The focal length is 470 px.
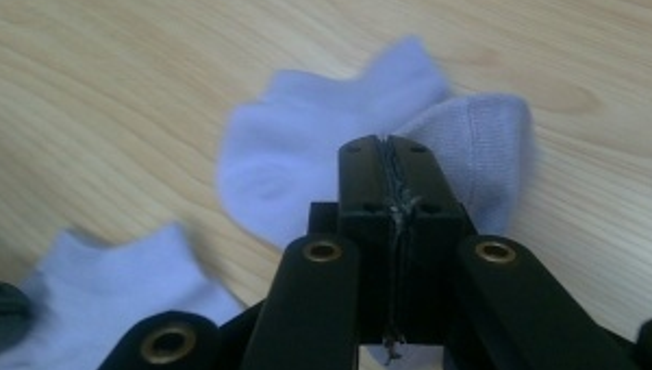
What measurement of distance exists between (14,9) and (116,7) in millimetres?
65

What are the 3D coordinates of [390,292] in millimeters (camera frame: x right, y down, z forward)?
(11, 18, 80)

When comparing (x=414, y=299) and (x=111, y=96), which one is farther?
(x=111, y=96)

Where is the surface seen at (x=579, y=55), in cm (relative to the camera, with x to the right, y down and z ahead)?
(10.1, -5.1, 18.3)

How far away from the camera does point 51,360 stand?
180 mm

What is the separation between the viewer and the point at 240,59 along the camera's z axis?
21.4 cm

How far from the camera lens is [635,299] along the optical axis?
6.00 inches

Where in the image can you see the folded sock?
(331, 151)

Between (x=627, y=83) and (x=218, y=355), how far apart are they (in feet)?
0.600

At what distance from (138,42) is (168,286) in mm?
126

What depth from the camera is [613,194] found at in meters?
0.164

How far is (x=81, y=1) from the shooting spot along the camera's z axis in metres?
0.248

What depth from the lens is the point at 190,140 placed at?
20.5 centimetres

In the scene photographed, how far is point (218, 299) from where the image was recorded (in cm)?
17.4

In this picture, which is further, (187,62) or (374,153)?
(187,62)

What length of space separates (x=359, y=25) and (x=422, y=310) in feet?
0.520

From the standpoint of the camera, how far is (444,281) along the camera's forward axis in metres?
0.077
